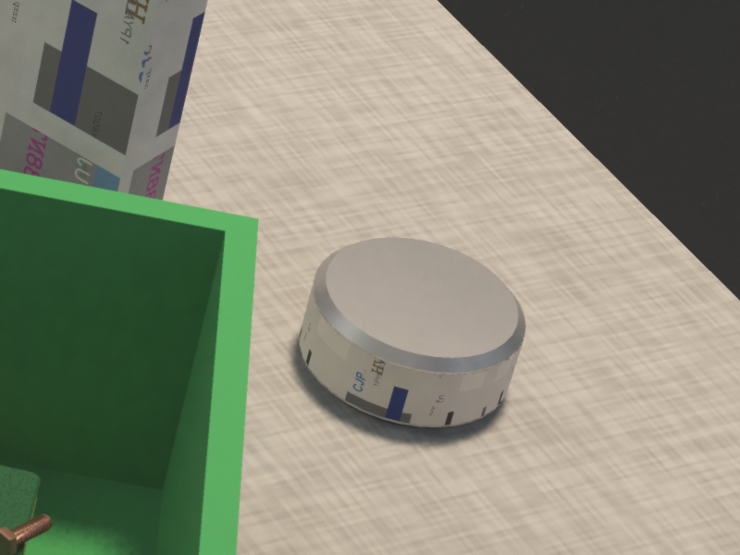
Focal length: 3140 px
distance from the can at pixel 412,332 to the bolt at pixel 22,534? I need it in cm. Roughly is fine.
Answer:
22
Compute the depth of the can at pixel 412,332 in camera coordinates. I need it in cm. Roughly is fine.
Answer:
120
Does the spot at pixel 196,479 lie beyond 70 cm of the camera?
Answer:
Yes
